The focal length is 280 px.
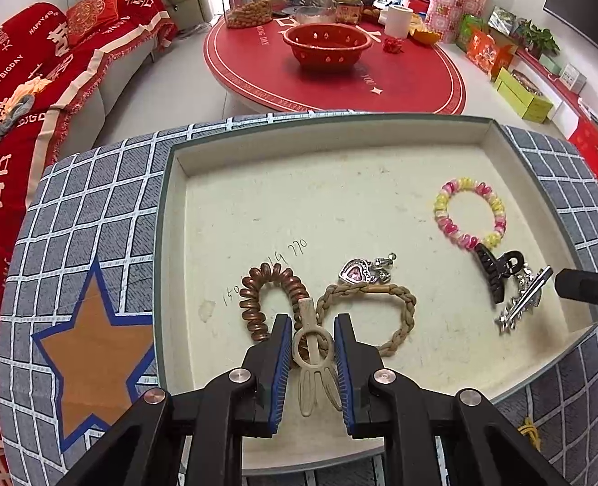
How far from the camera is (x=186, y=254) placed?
181 mm

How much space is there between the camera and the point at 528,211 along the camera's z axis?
0.606ft

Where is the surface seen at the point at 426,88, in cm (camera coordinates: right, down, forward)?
(26.4, -32.9, 48.2)

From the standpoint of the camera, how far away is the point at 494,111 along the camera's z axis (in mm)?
1181

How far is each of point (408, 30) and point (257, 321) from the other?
88.6 centimetres

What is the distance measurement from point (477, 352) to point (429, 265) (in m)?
0.068

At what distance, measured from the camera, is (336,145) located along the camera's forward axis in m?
0.214

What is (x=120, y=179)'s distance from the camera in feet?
0.737

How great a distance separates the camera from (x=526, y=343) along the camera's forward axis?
0.141m

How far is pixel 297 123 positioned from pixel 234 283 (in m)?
0.122

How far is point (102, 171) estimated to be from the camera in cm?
22.8

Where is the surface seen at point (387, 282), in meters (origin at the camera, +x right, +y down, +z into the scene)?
(0.054, 0.024, 0.165)

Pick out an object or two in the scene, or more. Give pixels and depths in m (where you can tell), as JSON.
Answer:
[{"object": "braided tan bracelet", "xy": [383, 303]}, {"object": "heart charm", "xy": [355, 270], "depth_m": 0.164}, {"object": "round red table", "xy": [265, 69], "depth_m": 0.515}, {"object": "beige hair clip", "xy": [313, 349], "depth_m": 0.137}, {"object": "shallow cream tray", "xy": [333, 131], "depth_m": 0.204}, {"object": "brown coil hair tie", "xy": [265, 299]}]

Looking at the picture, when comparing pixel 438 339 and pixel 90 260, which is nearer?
pixel 438 339

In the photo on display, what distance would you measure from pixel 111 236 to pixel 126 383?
0.379 feet

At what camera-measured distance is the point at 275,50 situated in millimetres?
564

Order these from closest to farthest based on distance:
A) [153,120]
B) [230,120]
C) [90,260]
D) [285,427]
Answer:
[285,427]
[90,260]
[230,120]
[153,120]

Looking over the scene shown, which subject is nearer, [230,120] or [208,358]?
[208,358]
